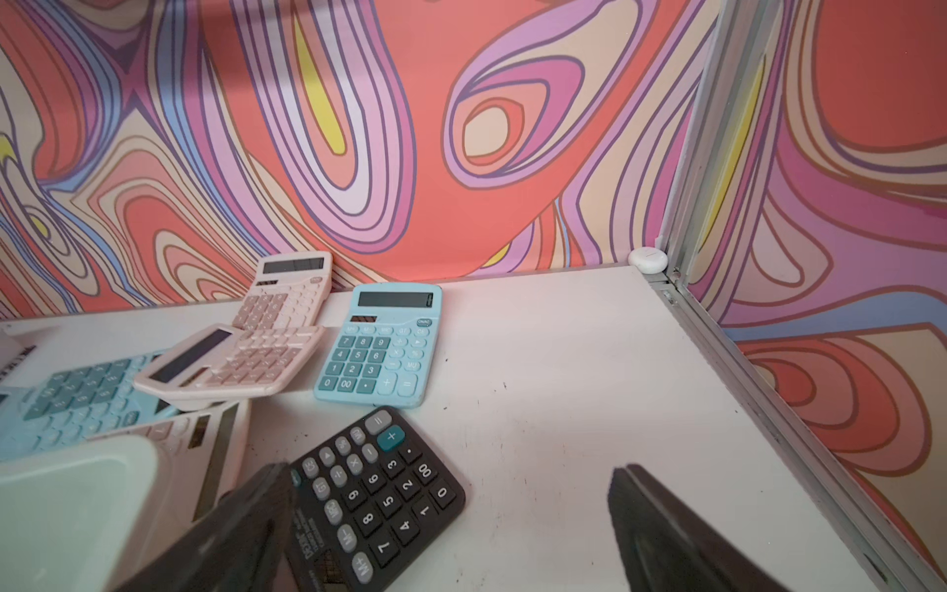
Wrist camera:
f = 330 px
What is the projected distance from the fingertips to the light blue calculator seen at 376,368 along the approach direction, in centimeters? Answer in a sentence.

The light blue calculator seen at 376,368 lies ahead of the gripper tips, along the gripper axis, by 21.8 centimeters.

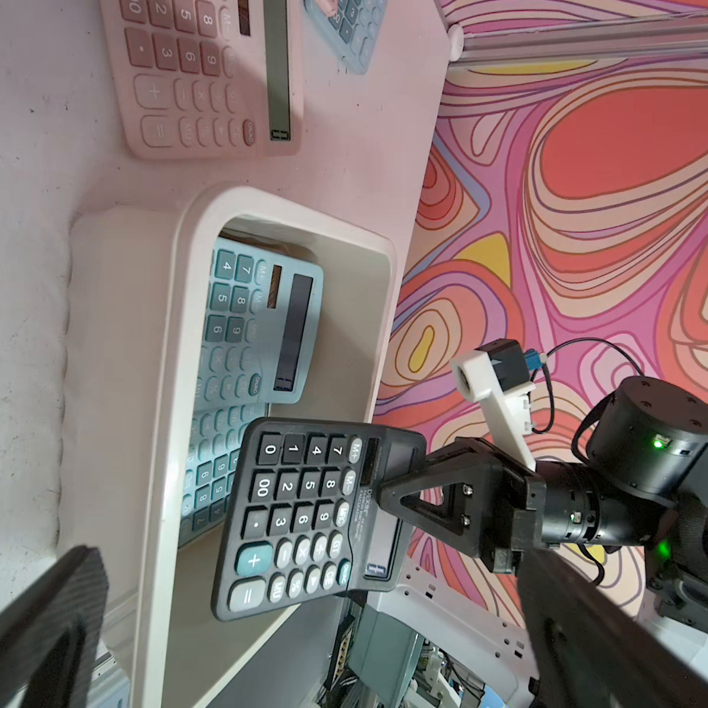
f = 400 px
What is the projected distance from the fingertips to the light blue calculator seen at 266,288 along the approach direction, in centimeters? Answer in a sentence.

The light blue calculator seen at 266,288 lies ahead of the gripper tips, along the gripper axis, by 23.8 centimeters.

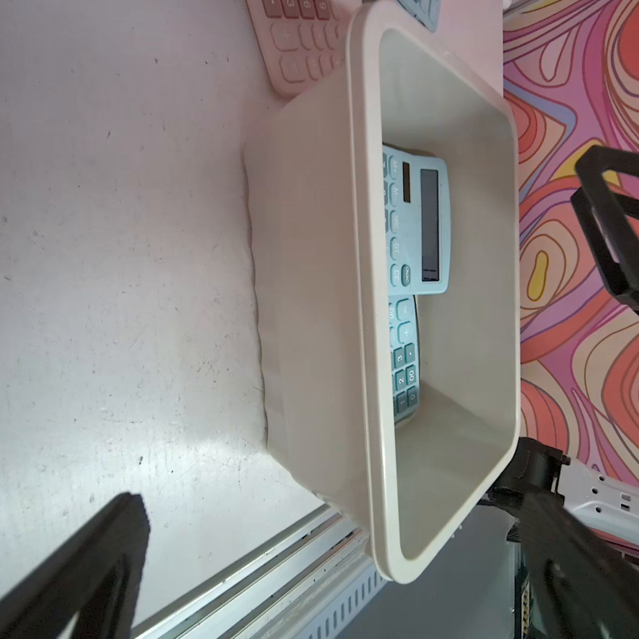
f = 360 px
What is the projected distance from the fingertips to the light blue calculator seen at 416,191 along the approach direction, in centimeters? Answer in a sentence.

The light blue calculator seen at 416,191 lies ahead of the gripper tips, along the gripper axis, by 27.4 centimeters.

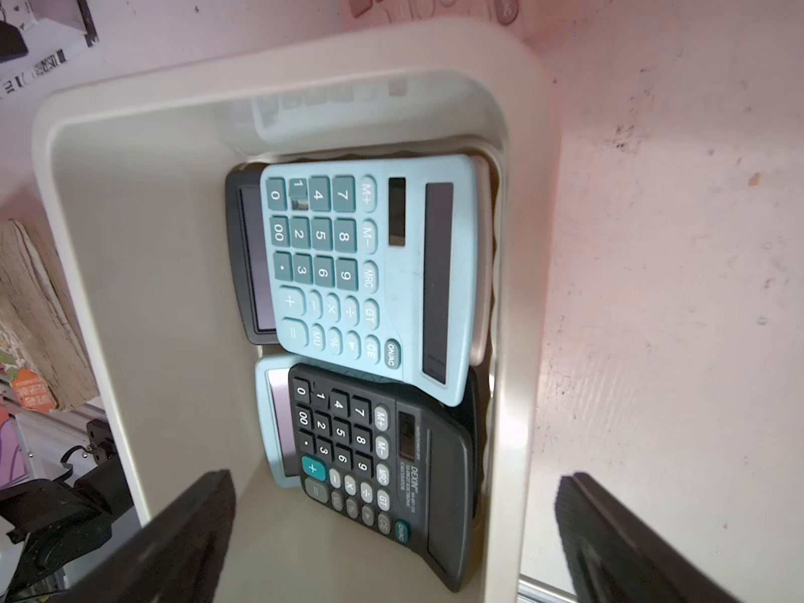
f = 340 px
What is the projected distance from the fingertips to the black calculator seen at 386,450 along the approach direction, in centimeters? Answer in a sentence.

The black calculator seen at 386,450 lies ahead of the gripper tips, along the gripper axis, by 10.2 centimeters.

